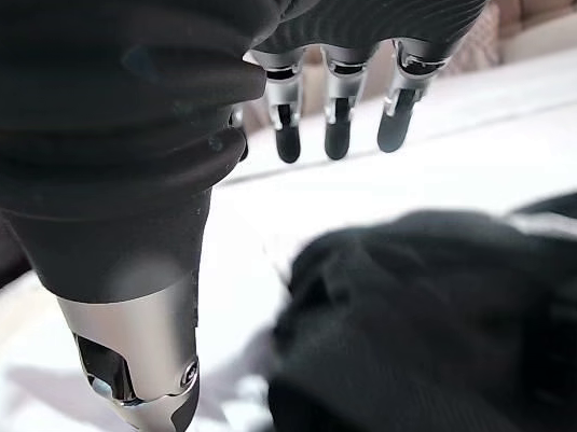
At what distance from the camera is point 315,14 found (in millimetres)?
85

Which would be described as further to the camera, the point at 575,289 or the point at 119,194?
the point at 575,289

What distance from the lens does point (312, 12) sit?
8.4cm

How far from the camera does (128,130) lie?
51mm

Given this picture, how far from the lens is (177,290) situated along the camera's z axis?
7.4cm

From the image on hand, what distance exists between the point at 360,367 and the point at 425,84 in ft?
0.360

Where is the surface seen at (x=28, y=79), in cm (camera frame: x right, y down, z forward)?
(-3.2, -1.7, 4.3)

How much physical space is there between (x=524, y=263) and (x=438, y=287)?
39 millimetres

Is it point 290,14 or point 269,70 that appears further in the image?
point 269,70

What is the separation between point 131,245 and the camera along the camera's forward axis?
2.46 inches

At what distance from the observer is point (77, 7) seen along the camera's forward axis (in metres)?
0.040

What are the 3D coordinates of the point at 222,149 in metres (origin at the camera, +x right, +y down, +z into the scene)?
(-0.012, -0.012, 0.064)

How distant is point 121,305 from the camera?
0.225 ft

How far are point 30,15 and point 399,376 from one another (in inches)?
4.48

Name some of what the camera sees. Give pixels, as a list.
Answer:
- clothes (455, 333)

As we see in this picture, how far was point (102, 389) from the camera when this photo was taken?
79 mm

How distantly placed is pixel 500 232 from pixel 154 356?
14.4 centimetres

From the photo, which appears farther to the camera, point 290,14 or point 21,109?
point 290,14
